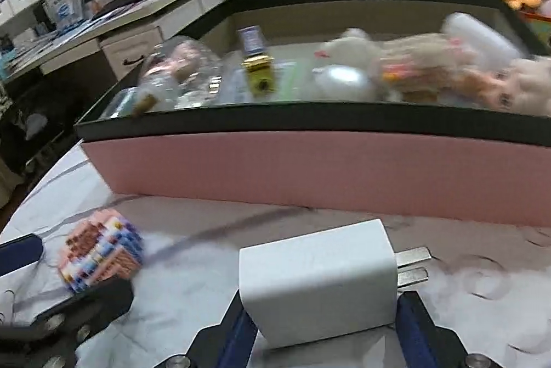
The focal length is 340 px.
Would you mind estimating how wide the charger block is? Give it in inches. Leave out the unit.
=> 1.9
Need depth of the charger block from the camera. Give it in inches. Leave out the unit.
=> 3.8
